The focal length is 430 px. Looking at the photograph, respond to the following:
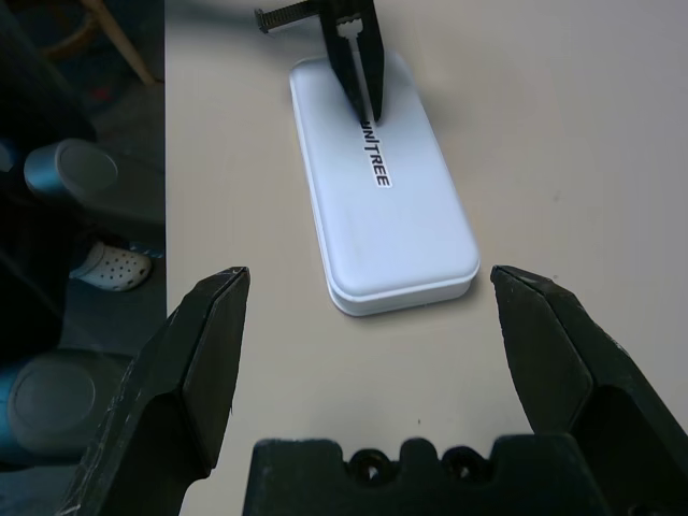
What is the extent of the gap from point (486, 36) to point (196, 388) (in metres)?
0.381

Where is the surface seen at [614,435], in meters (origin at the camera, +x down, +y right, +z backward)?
(0.032, 0.049, -0.074)

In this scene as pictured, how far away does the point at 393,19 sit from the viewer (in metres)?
0.369

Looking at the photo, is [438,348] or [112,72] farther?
[112,72]

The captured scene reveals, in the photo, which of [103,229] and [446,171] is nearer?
[446,171]

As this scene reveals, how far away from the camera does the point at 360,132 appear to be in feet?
0.910

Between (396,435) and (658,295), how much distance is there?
17.3cm

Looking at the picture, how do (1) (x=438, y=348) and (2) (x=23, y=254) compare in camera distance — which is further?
(2) (x=23, y=254)

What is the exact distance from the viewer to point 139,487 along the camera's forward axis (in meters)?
0.070

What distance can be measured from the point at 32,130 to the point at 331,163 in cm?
45.3

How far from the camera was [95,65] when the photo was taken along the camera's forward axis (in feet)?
4.351

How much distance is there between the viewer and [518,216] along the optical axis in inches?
10.54

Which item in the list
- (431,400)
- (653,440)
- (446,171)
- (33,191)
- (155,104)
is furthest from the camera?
(155,104)

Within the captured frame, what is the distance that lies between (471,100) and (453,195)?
108mm

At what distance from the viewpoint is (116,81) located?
1.294m

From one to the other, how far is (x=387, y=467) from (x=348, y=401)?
0.524ft

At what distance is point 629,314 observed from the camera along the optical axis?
23.6cm

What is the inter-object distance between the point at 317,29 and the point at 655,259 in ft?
1.007

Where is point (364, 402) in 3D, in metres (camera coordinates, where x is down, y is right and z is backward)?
(0.074, 0.014, -0.215)

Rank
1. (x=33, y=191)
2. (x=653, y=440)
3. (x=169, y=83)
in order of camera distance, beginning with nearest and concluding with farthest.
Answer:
(x=653, y=440), (x=169, y=83), (x=33, y=191)

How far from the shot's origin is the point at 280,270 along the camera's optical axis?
25.2cm

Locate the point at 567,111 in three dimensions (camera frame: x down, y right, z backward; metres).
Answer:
(-0.109, 0.172, -0.314)

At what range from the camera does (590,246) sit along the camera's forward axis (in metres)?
0.257
